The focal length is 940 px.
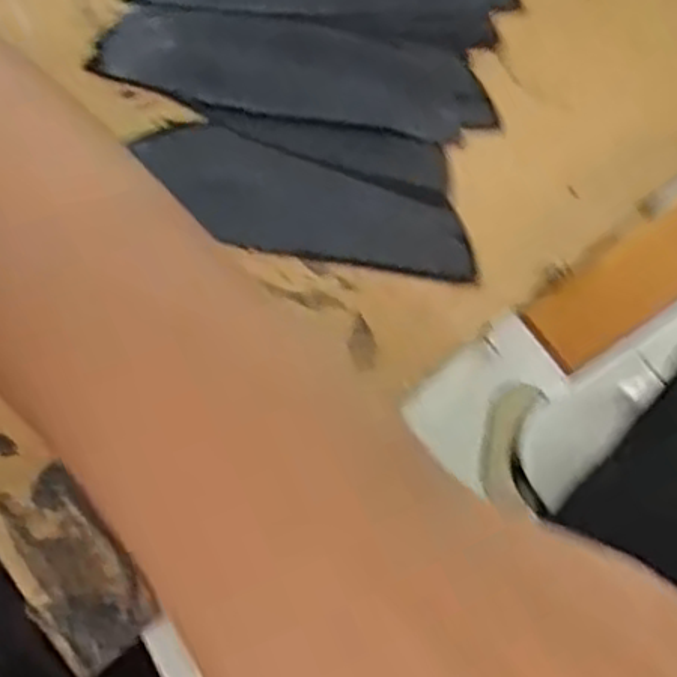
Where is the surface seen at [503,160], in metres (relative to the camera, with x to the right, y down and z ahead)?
(0.059, -0.064, 0.329)

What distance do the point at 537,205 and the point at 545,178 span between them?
0.01 m

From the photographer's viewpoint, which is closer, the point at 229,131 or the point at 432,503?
the point at 432,503

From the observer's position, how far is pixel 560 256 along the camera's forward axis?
31.2 centimetres

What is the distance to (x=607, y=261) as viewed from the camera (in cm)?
31.0

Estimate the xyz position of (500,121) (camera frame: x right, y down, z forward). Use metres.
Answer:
(0.059, -0.080, 0.337)

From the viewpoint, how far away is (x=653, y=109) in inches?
13.28

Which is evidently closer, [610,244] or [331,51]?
[610,244]

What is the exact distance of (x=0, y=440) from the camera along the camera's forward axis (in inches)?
11.55

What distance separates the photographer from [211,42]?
1.176 ft

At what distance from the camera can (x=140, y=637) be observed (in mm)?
270

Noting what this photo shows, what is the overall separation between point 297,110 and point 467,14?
0.265 feet

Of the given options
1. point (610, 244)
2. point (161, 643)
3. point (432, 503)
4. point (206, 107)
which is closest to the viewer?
point (432, 503)

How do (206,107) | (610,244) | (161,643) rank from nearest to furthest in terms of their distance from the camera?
(161,643) < (610,244) < (206,107)

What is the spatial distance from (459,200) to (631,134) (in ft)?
0.23

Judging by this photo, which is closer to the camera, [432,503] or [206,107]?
[432,503]

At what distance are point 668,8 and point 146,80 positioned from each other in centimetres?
20.5

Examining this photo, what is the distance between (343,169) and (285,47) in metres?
0.06

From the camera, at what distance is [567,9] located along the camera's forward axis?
36.1cm

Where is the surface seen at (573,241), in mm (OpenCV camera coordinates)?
(80, -33, 313)

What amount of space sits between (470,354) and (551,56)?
5.04 inches

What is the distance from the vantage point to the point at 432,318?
30.3 centimetres

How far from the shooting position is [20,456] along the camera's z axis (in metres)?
0.29
